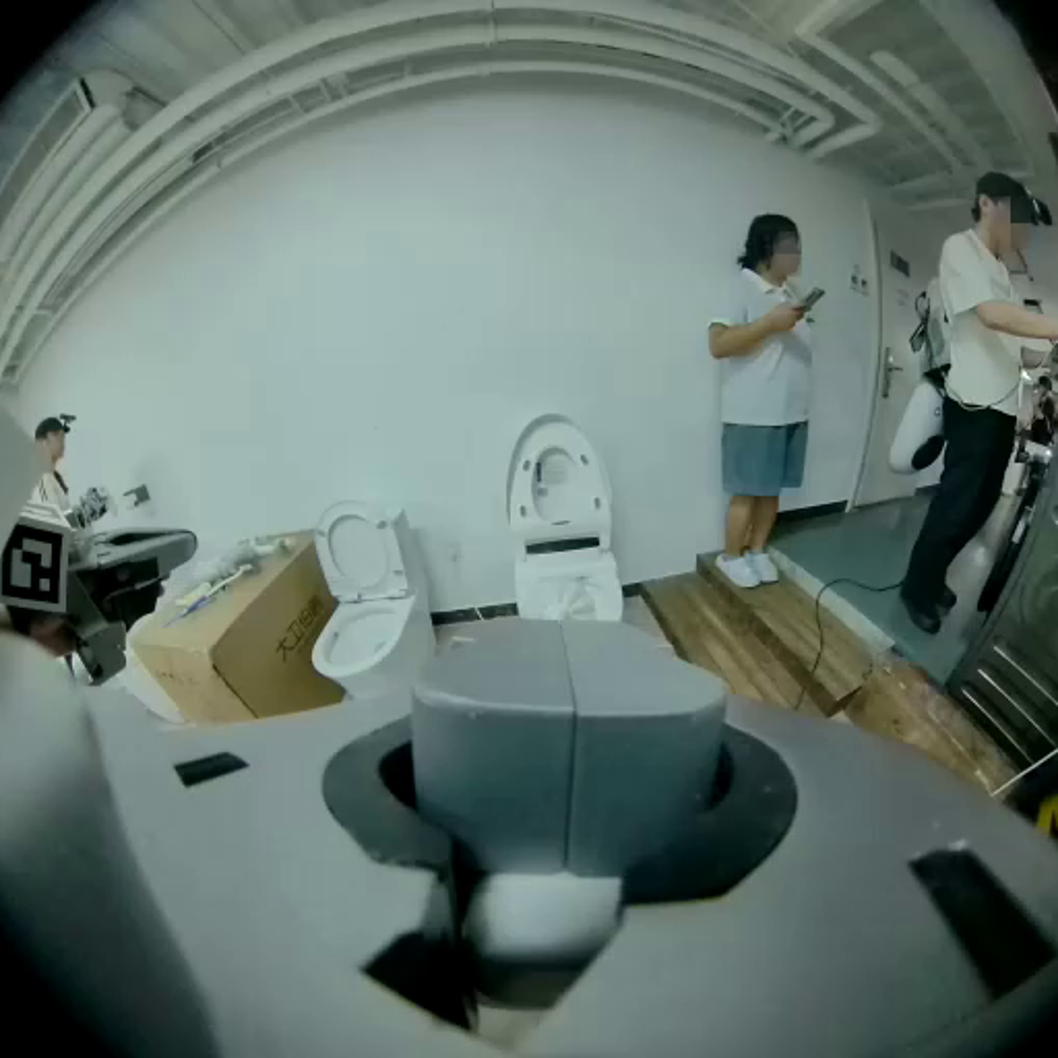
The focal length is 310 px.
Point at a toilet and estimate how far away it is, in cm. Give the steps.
Pixel: (556, 494)
Opposite edges: (508, 525), (611, 514)
Span in pixels = √((611 − 508)² + (525 − 514)²) = 104 px
Physical span ≈ 41.7 cm
Distance from the camera = focal length × physical span / span in pixels = 310 × 41.7 / 104 = 124.3 cm
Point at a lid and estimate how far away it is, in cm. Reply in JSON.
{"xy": [354, 534], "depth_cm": 112.4}
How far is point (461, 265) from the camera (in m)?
0.984
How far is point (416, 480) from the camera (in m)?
1.314
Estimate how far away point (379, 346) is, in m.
1.059
